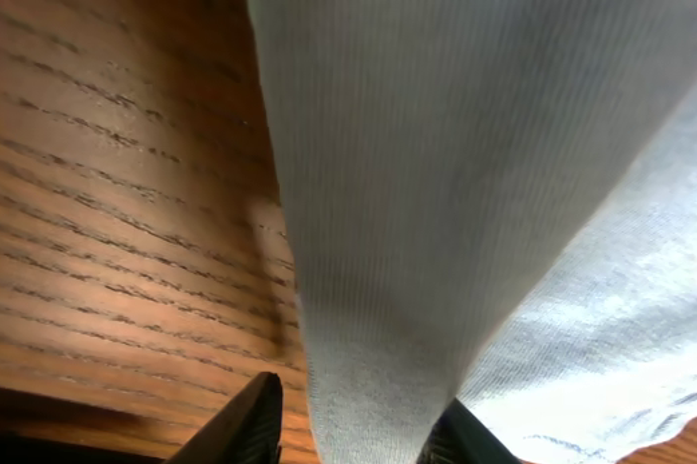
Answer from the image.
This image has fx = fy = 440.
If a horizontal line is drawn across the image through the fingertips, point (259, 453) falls below it.
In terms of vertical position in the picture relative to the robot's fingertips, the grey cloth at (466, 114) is further up.
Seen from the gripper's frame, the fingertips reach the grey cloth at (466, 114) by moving 1.8 centimeters right, 6.1 centimeters up and 0.6 centimeters back.
